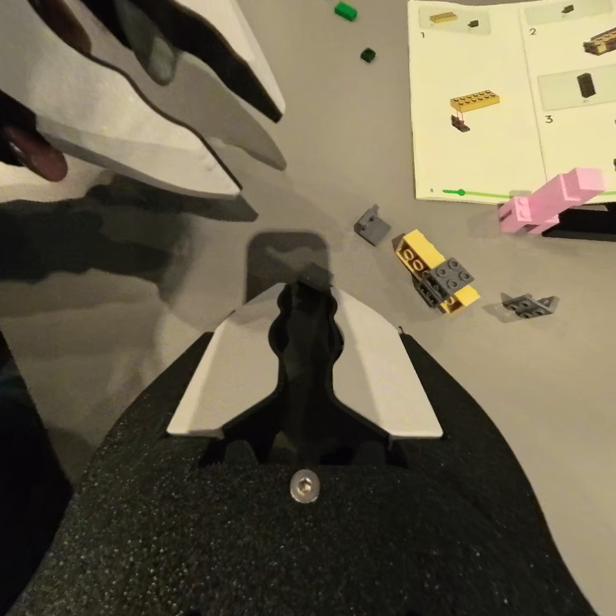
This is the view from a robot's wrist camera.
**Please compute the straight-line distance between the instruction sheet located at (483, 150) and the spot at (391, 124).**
around 0.063 metres

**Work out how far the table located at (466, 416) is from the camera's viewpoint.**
around 0.067 metres

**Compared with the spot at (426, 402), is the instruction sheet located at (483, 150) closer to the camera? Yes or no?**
no

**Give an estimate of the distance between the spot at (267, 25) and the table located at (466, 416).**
around 0.281 metres

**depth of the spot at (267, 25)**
around 0.194 metres

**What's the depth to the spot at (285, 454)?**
around 0.130 metres

